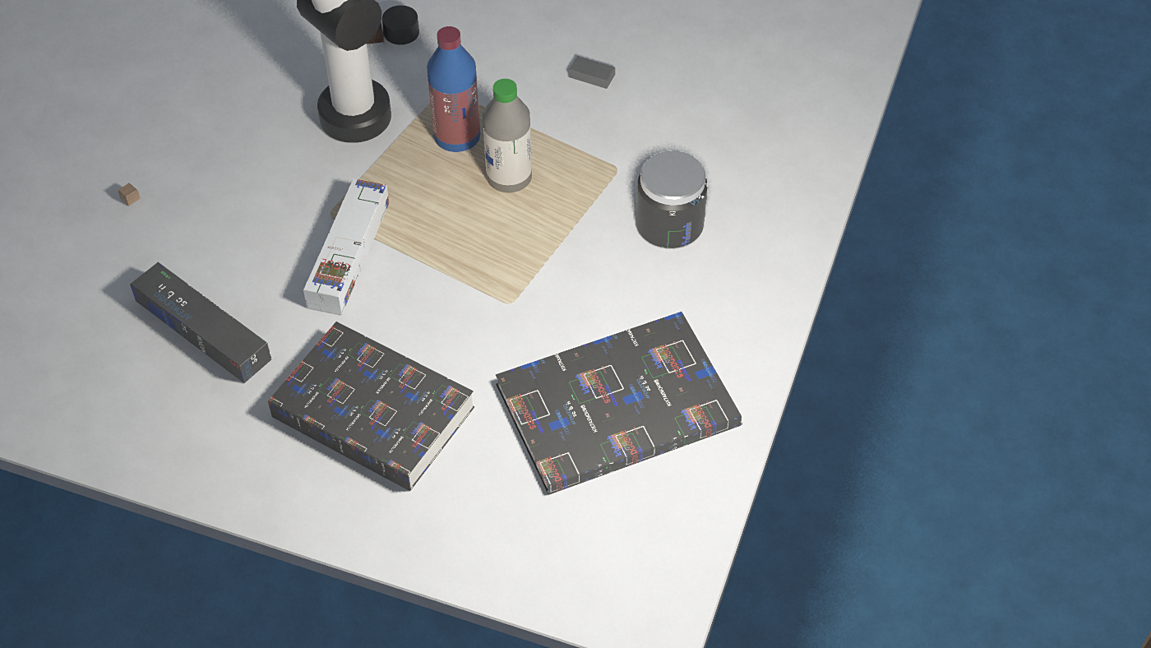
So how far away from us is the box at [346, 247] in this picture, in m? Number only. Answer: 2.09
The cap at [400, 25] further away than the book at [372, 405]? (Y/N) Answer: Y
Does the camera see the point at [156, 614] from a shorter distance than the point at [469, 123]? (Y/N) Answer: N
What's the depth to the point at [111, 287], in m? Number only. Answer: 2.10
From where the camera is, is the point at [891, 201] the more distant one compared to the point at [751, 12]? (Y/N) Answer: Y
